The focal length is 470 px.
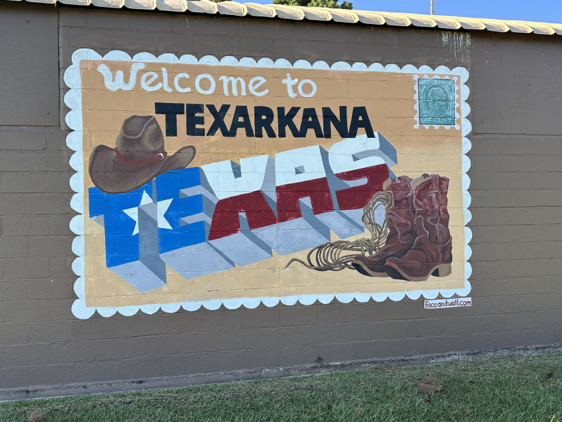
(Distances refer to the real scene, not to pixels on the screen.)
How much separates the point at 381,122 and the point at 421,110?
1.45 feet

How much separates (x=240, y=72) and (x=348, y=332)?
8.96 feet

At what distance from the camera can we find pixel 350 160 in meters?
4.66

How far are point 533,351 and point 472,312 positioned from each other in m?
0.76

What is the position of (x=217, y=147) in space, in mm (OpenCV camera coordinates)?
(-602, -593, 4409)

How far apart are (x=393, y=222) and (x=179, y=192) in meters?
2.13

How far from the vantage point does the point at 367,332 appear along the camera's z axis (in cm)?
470

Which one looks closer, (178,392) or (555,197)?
(178,392)

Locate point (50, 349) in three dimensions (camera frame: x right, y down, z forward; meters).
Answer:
(-2.04, 1.23, 4.09)

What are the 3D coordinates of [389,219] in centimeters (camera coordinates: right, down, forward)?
(107, 8, 474)

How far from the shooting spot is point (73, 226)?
412 cm

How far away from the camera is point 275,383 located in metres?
4.25

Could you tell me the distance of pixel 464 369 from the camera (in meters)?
4.52

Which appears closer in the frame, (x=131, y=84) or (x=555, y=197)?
(x=131, y=84)

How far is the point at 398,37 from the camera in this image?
4.79 meters

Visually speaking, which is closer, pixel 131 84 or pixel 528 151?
pixel 131 84

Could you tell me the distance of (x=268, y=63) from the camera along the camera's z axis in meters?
4.54

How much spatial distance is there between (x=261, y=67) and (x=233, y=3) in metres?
0.75

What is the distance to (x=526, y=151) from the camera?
5.04 metres

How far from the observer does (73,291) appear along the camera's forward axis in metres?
4.13

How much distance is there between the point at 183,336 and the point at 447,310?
8.69 ft
